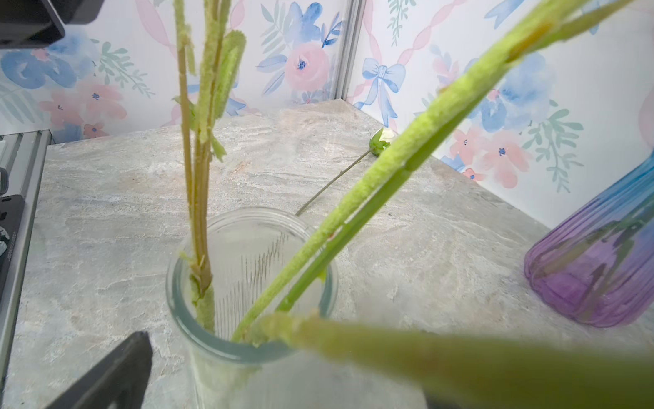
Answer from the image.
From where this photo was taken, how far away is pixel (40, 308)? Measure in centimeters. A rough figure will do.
Roughly 26 cm

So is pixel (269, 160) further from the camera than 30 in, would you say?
Nope

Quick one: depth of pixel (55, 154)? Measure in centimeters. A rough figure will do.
Roughly 43 cm

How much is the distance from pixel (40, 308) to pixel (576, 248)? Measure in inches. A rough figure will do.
Roughly 24 in

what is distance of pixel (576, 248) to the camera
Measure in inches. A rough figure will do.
Roughly 15 in

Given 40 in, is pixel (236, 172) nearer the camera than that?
Yep

